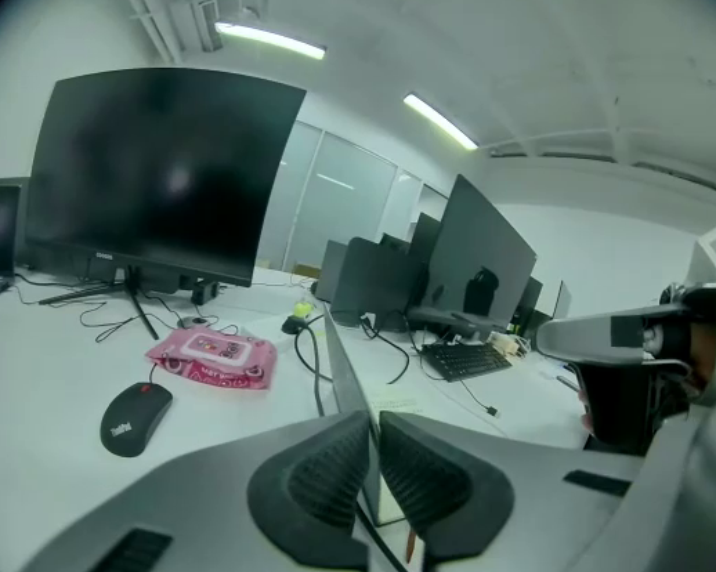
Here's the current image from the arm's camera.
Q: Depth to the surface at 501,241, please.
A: The distance from the camera to the surface at 501,241 is 23.1 in.
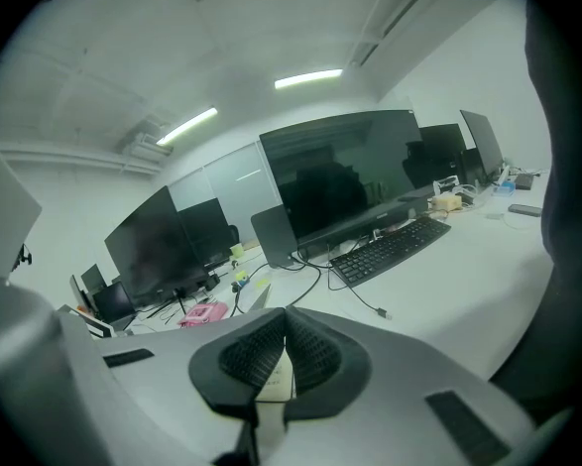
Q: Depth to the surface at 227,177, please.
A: The distance from the camera to the surface at 227,177 is 115.9 in.
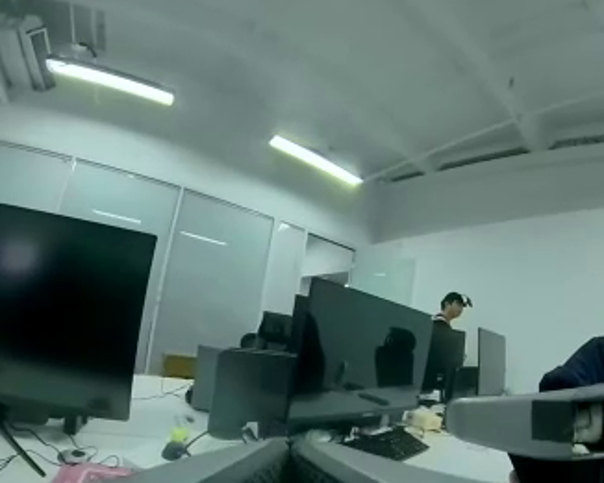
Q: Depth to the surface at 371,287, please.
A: The distance from the camera to the surface at 371,287 is 167.4 in.
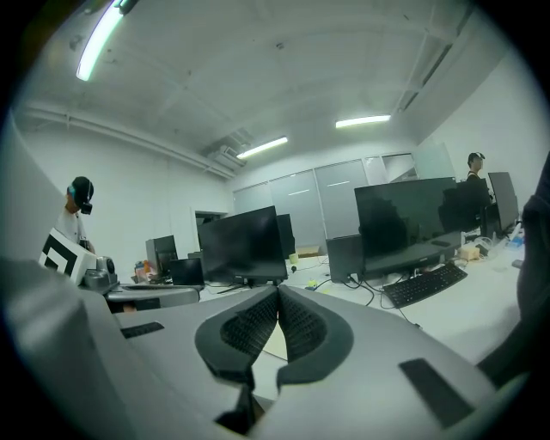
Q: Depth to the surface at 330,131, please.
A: The distance from the camera to the surface at 330,131 is 118.4 in.
